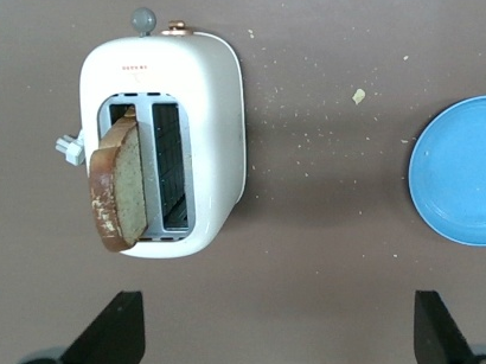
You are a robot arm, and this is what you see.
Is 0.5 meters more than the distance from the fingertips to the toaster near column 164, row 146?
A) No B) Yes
B
